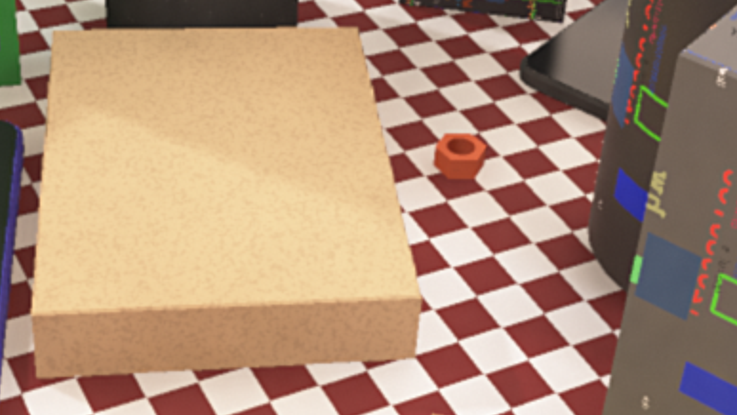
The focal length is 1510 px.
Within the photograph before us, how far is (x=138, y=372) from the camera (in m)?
0.45

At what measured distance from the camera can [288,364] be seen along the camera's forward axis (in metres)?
0.45

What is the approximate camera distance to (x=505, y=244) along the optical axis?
50.3 cm

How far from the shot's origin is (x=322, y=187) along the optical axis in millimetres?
479

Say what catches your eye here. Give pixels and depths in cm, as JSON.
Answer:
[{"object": "box", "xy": [218, 206], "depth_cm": 46.9}, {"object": "nut", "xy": [459, 155], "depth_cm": 52.7}]

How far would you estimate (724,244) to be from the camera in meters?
0.30

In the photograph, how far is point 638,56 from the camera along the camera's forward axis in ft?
1.44
